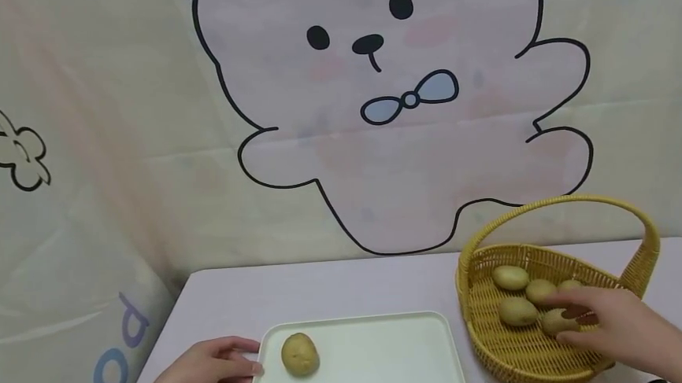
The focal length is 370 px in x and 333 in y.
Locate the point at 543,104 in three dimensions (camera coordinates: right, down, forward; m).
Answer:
(0.336, -0.160, 0.581)

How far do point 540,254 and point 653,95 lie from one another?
0.333 meters

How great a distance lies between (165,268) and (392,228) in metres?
0.475

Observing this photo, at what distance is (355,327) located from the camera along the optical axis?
60.4 centimetres

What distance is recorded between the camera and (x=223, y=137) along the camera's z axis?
634mm

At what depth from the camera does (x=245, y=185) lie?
68.3 centimetres

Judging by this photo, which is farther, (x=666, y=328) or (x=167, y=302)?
(x=167, y=302)

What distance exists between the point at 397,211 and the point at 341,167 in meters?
0.148

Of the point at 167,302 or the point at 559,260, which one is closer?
the point at 559,260

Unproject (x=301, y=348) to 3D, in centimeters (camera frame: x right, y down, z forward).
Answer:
(-5.9, 26.1, 55.4)

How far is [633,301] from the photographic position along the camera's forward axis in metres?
0.376

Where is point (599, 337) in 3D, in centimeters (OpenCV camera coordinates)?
(29.0, 18.1, 38.7)

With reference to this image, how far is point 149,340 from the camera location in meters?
0.675

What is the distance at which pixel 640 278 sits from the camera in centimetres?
47.4

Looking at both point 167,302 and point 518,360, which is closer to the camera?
point 518,360

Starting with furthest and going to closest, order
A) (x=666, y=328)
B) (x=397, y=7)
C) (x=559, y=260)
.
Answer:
(x=559, y=260)
(x=397, y=7)
(x=666, y=328)

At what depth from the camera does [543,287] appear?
57.3 cm

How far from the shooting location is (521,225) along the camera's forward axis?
0.698 meters

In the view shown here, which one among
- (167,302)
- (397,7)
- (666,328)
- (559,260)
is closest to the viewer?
(666,328)

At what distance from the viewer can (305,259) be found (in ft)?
2.538

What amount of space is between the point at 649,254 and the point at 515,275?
0.674ft

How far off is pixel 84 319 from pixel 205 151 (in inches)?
12.65

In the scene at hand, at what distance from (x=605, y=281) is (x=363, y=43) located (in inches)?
21.74
